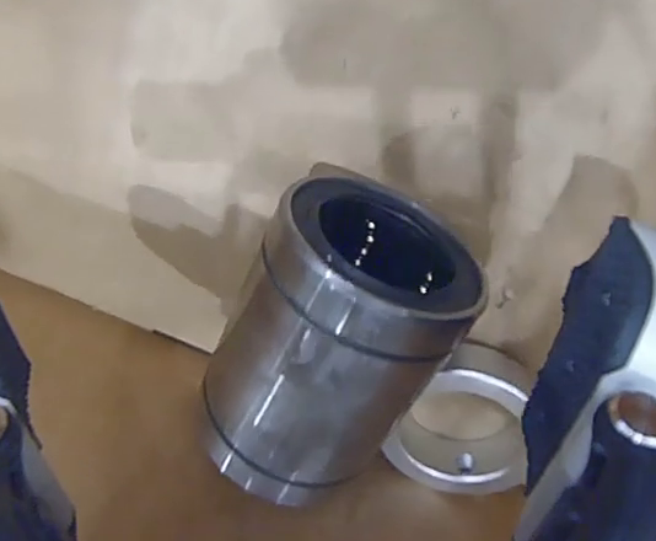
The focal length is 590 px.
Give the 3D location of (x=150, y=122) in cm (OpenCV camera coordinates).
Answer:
(-4.8, -3.9, 15.1)

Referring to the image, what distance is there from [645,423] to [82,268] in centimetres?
16.2

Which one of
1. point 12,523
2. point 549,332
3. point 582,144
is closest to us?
point 12,523

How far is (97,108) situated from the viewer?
151mm

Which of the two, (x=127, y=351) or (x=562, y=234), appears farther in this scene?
(x=127, y=351)

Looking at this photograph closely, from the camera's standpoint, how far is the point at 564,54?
0.123 m

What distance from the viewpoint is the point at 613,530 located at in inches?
2.67

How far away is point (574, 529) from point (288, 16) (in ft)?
0.372

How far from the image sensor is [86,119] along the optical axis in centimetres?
15.4

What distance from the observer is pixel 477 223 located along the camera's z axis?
0.149 metres

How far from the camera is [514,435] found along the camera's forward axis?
185 mm

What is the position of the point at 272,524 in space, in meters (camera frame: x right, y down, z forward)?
(-0.017, 0.070, 0.165)

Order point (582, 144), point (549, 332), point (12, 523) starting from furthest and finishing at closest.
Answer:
point (549, 332), point (582, 144), point (12, 523)

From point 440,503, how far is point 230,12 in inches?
6.05

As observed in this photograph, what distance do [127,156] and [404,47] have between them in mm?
81

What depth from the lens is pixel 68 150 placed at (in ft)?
0.524

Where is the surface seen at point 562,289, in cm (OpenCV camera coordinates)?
(6.0, 0.5, 15.5)

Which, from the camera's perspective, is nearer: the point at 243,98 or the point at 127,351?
the point at 243,98

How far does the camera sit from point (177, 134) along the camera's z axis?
15.2 cm

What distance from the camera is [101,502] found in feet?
0.505

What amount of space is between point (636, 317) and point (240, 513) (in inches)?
4.77

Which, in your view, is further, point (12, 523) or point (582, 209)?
point (582, 209)

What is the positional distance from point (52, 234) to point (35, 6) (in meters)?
0.069
